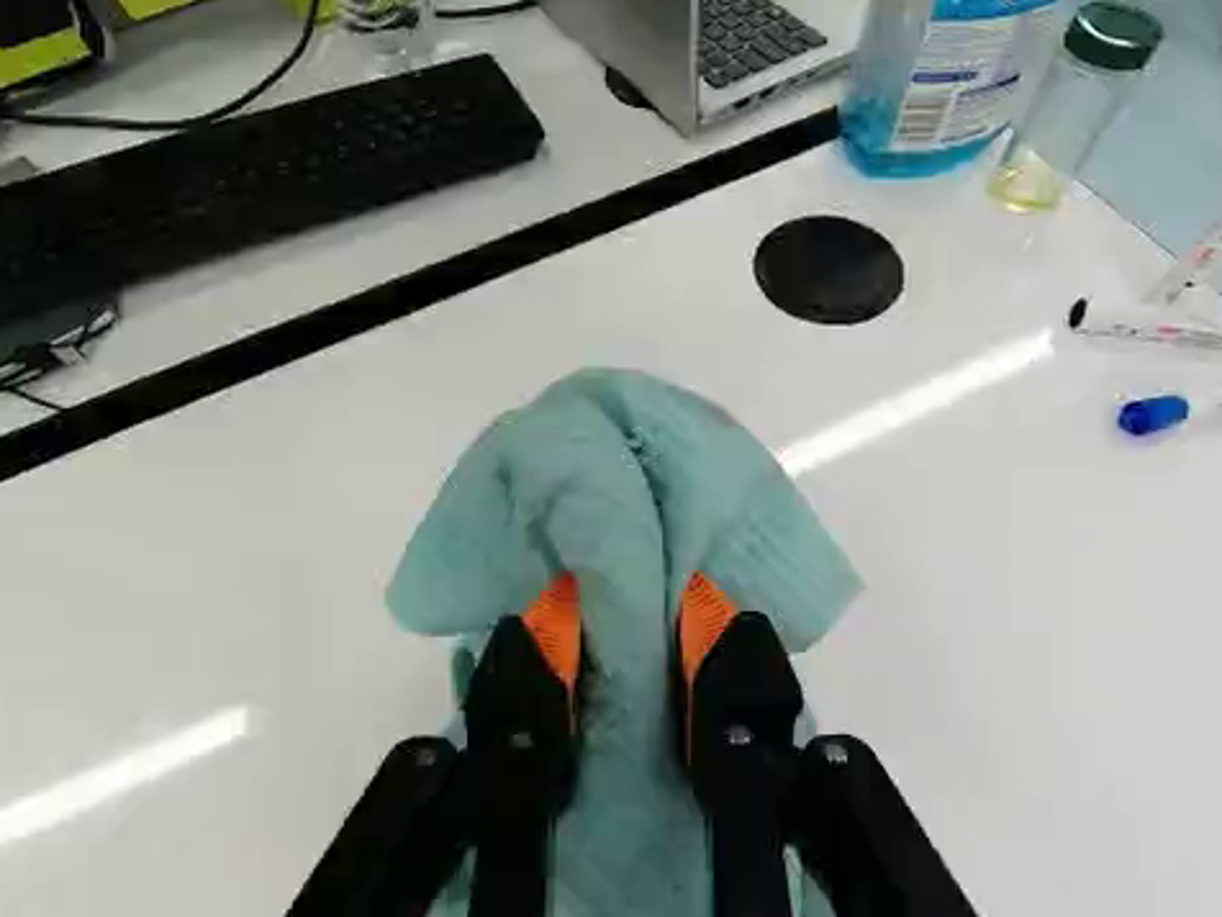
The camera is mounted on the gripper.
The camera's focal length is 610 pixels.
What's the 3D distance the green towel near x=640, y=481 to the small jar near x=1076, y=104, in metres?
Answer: 0.374 m
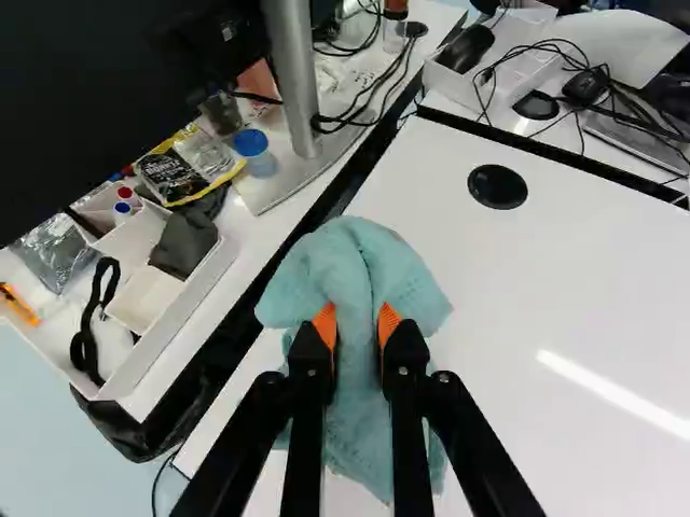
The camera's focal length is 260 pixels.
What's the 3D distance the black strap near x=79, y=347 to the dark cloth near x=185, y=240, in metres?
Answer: 0.197 m
